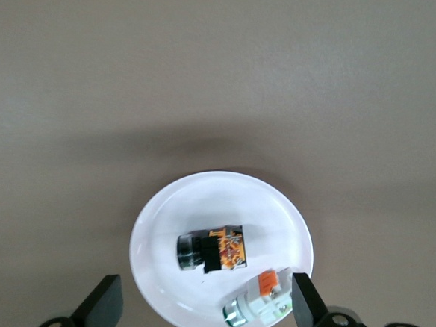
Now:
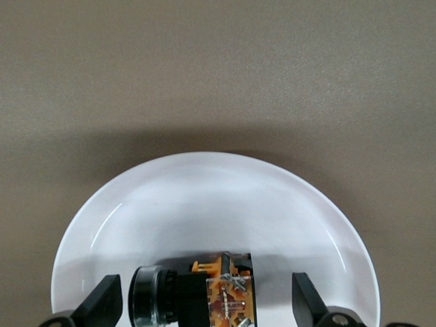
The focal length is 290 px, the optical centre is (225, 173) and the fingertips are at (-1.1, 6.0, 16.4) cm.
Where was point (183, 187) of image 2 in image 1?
[202, 189]
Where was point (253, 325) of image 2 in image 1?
[244, 263]
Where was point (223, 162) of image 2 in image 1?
[224, 175]
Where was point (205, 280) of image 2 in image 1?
[217, 239]
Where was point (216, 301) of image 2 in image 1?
[224, 250]
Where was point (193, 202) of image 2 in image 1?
[208, 197]
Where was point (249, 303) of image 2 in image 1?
[241, 250]
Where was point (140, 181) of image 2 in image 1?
[178, 187]
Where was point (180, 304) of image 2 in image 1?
[204, 252]
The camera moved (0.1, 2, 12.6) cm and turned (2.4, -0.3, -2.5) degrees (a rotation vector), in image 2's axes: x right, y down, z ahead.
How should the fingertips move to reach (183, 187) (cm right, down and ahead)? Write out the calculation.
Same point in image 1: (202, 189)
Lens distortion: small
Corrected for the turn = (202, 189) rotated by (-2.4, 0.3, 2.5) degrees = (203, 200)
Shift in x = 203 - 183 = 20 px
Pixels from centre = 203 - 225 = -22 px
Depth = (focal length * move right - pixels from centre * move ahead) / shift = (290 * 0.1 - (-22) * 12.6) / 20 = (29 - (-277.2)) / 20 = 306.2 / 20 = 15.3 cm
Right of the camera = (x - centre x) * depth / focal length = (183 - 225) * 15.3 / 290 = -2.2 cm
Down from the camera = (y - centre y) * depth / focal length = (187 - 173) * 15.3 / 290 = 0.7 cm
Offset = (right, down, depth) - fingertips = (-2.2, 0.7, 15.3) - (-1.1, 6.0, 16.4) = (-1.1, -5.3, -1.1) cm
Is that point where the fingertips would close? no
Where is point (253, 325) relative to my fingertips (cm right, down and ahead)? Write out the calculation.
Same point in image 1: (244, 263)
Lens distortion: small
Corrected for the turn = (244, 263) rotated by (-2.4, 0.3, 2.5) degrees = (242, 277)
Shift in y = 277 - 325 = -48 px
Pixels from centre = 277 - 173 = 104 px
Depth = (focal length * move down - pixels from centre * move ahead) / shift = (290 * 2 - 104 * 12.6) / (-48) = (580 - 1310.4) / (-48) = -730.4 / (-48) = 15.2 cm
Right of the camera = (x - centre x) * depth / focal length = (253 - 225) * 15.2 / 290 = 1.5 cm
Down from the camera = (y - centre y) * depth / focal length = (325 - 173) * 15.2 / 290 = 8.0 cm
Offset = (right, down, depth) - fingertips = (1.5, 8.0, 15.2) - (-1.1, 6.0, 16.4) = (2.6, 2.0, -1.2) cm
Is that point where the fingertips would close? no
